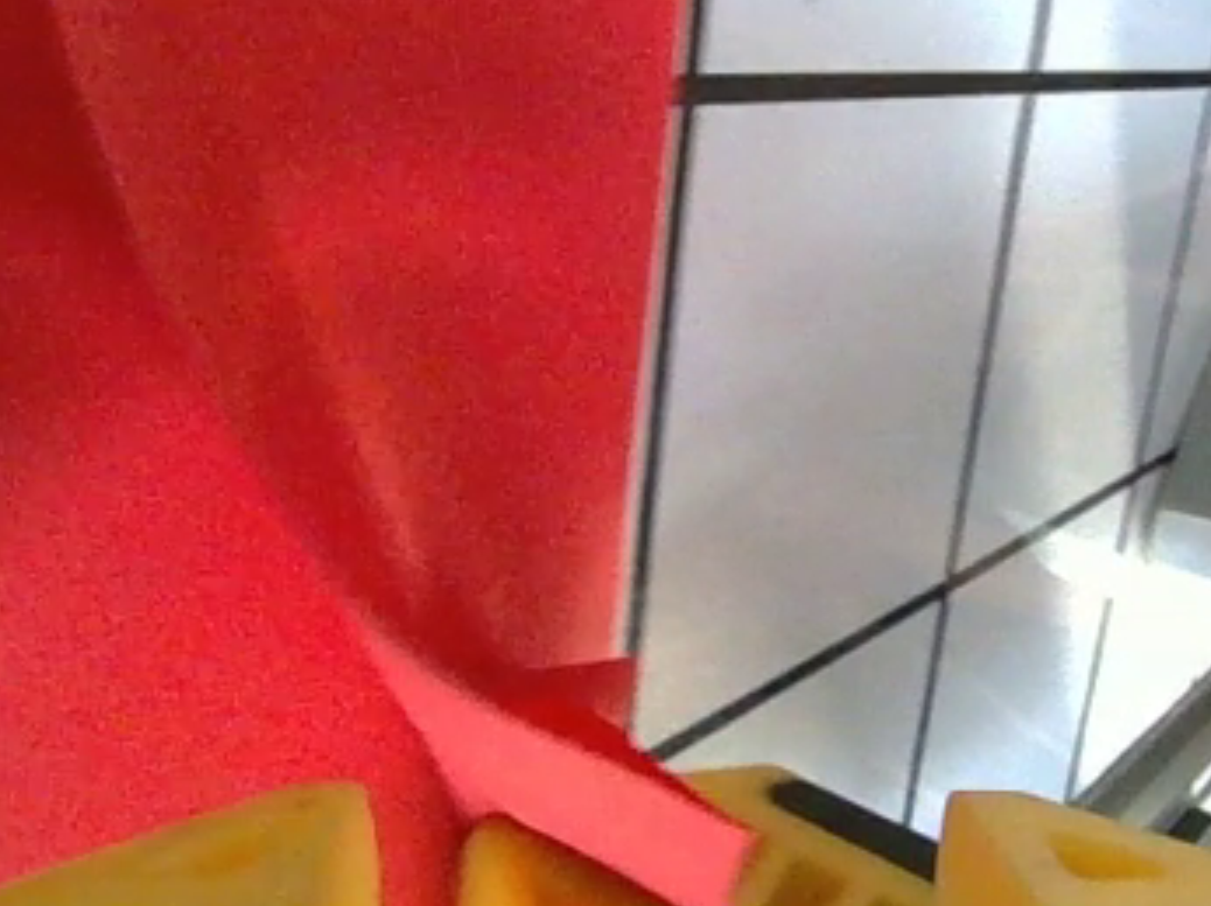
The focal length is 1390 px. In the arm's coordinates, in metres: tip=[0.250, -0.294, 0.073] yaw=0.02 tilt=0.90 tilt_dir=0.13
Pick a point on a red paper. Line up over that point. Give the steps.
Red paper: pixel (222, 278)
Spot straight below the gripper: (138, 565)
Error right in the image ≈ 0.013 m
Error up in the image ≈ 0.026 m
Image right, in the arm's axes = (cos(yaw), sin(yaw)) = (cos(0.02), sin(0.02)) = (1.000, 0.020)
Image up, in the arm's axes = (-sin(yaw), cos(yaw)) = (-0.020, 1.000)
Move = error right × image right + error up × image up = 0.013 × (1.000, 0.020) + 0.026 × (-0.020, 1.000) = (0.012, 0.026) m
Goal = tip + move = (0.250, -0.294) + (0.012, 0.026) = (0.262, -0.268) m
Length of the move = √(0.012² + 0.026²) = 0.029 m
Lined up before the move (within 0.02 m)? 0.029 ≥ 0.02, so no
